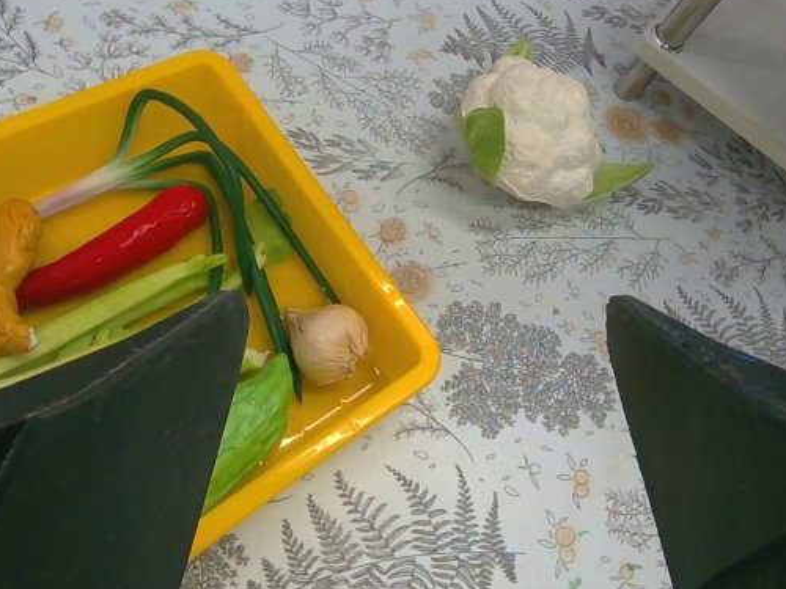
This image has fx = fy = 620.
With the gripper at the image centre, which of its sides is more likely to bump the yellow tray at (x=29, y=154), right or left? -> left
A hand reaching in from which edge of the photo is less likely to knock the yellow tray at (x=29, y=154), right or left? -> right
